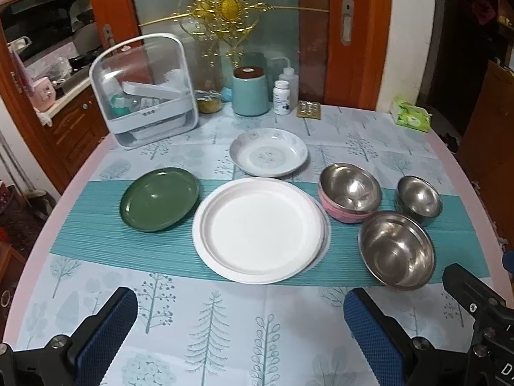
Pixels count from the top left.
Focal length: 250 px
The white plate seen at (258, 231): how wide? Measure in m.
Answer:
0.233
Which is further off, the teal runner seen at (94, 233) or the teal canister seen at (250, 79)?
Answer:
teal canister
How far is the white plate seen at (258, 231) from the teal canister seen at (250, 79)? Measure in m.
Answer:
0.435
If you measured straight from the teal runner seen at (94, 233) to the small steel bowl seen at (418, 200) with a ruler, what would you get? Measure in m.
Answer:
0.689
